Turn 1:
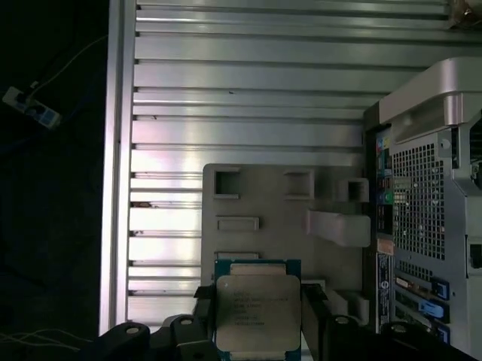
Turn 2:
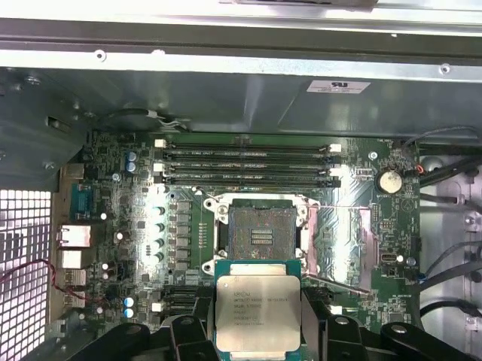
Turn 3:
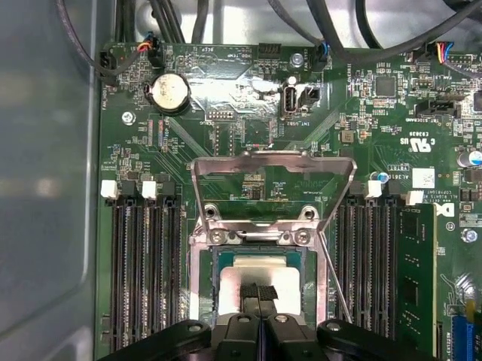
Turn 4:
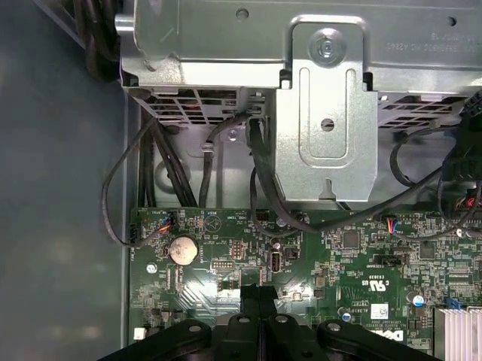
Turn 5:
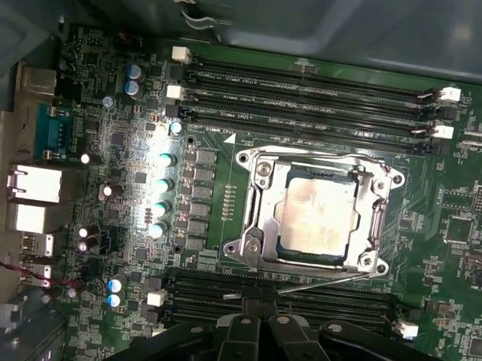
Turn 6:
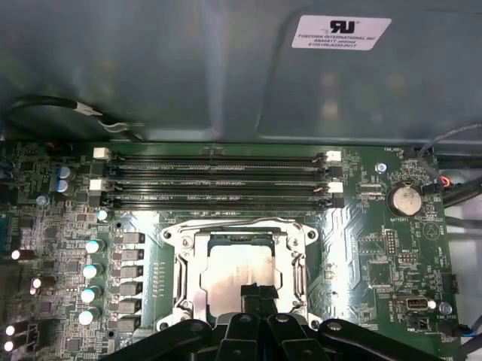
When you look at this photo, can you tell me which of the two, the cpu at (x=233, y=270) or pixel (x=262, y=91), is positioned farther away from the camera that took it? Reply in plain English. Farther: the cpu at (x=233, y=270)
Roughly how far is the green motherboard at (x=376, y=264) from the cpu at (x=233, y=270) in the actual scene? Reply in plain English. Just about 97 millimeters.
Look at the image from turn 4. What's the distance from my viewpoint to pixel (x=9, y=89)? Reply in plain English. 103 millimeters or so.
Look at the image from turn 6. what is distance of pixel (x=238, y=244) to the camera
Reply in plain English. I'd estimate 189 millimeters.
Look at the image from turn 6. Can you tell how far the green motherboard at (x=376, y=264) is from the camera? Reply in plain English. I'd say 199 millimeters.
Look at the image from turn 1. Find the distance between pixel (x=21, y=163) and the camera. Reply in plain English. 1190 millimeters.
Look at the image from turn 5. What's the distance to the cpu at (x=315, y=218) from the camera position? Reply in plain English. Approximately 175 millimeters.
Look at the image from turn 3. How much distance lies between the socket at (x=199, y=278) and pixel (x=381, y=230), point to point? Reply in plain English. Straight line: 105 millimeters.
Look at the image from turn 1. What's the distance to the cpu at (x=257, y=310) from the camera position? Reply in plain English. Looks like 144 millimeters.
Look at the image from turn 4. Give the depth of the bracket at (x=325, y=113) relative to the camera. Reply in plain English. Looks like 140 millimeters.
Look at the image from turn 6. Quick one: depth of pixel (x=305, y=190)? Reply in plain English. Roughly 203 millimeters from the viewpoint.
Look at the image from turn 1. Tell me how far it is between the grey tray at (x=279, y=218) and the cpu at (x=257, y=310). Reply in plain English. My estimate is 260 millimeters.
